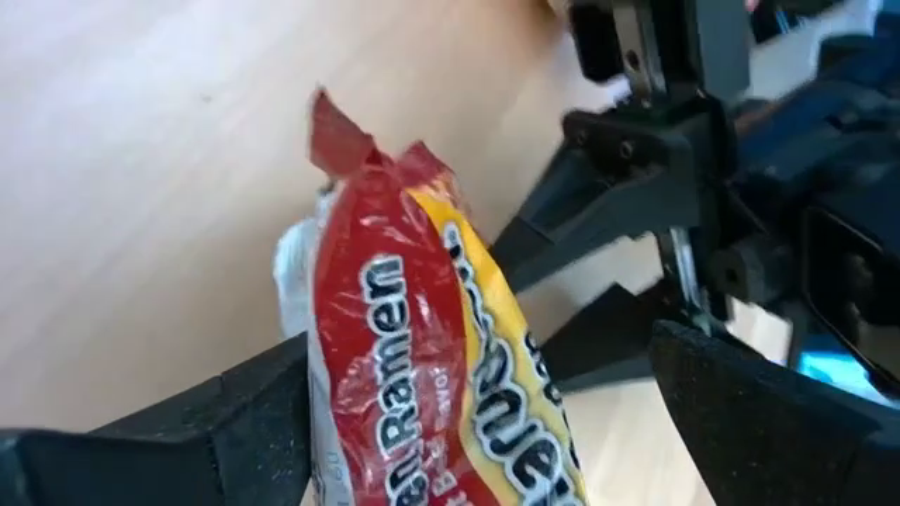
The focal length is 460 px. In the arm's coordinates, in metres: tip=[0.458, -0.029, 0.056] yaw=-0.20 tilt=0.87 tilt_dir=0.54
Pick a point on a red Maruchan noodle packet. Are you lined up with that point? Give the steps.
Red Maruchan noodle packet: pixel (442, 427)
Where the gripper would land if it went straight down: (373, 339)
Offset right in the image ≈ -0.020 m (measured in the arm's xy plane; from this camera angle, the point appears right of the landing spot)
Offset up in the image ≈ -0.017 m
Image right, in the arm's axes = (cos(yaw), sin(yaw)) = (cos(-0.20), sin(-0.20)) = (0.980, -0.199)
Image up, in the arm's axes = (-sin(yaw), cos(yaw)) = (0.199, 0.980)
Move = offset right · image right + offset up · image up = -0.020 · (0.980, -0.199) + (-0.017) · (0.199, 0.980) = (-0.023, -0.013) m
Goal = tip + move = (0.458, -0.029) + (-0.023, -0.013) = (0.435, -0.042) m
Distance to move = √((-0.023)² + (-0.013)²) = 0.026 m
Lined up (within 0.02 m)? 0.026 ≥ 0.02, so no
